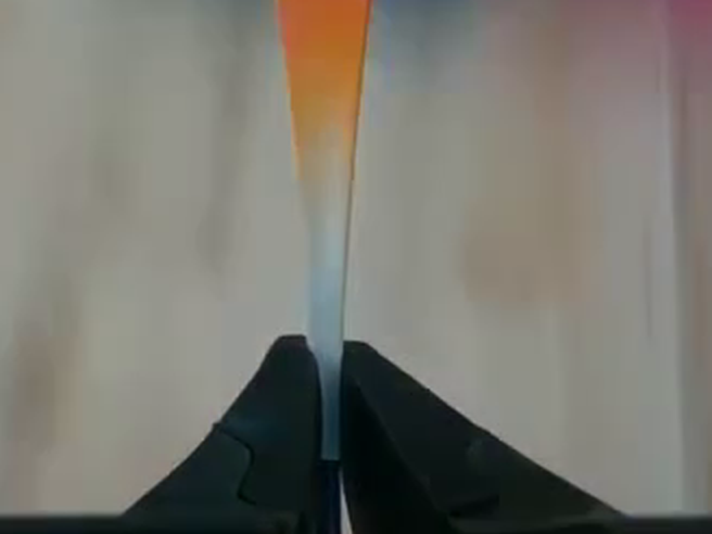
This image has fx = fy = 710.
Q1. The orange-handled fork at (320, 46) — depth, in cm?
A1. 9 centimeters.

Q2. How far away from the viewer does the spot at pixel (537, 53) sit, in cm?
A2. 31 centimeters.

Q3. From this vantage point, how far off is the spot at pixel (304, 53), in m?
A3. 0.09 meters.

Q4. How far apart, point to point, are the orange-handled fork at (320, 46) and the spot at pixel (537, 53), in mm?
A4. 236 millimeters.

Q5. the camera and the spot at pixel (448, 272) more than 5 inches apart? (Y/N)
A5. Y.

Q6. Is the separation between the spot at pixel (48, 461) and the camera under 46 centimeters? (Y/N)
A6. Y.

